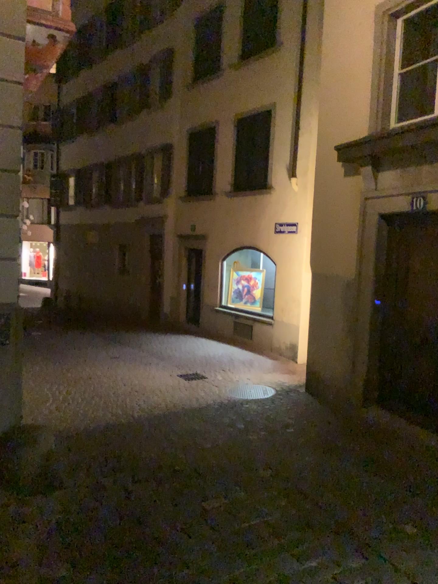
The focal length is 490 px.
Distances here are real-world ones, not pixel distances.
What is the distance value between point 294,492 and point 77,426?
240 cm

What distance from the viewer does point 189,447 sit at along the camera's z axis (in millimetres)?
4504

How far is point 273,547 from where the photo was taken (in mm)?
2877

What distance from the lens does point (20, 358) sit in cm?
363

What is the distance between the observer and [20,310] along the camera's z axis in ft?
12.1

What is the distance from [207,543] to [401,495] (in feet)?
5.22

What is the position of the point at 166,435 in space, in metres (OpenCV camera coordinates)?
(-0.50, 1.47, 4.78)

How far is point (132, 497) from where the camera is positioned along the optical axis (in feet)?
11.5

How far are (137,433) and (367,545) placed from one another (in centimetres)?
253

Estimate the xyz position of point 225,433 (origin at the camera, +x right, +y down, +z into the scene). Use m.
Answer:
(0.08, 1.47, 4.86)

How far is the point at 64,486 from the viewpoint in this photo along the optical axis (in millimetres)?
3643

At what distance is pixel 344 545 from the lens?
293cm

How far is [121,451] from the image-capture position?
14.3 feet

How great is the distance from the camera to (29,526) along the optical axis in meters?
3.02

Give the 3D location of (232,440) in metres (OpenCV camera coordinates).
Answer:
(0.14, 1.48, 4.68)
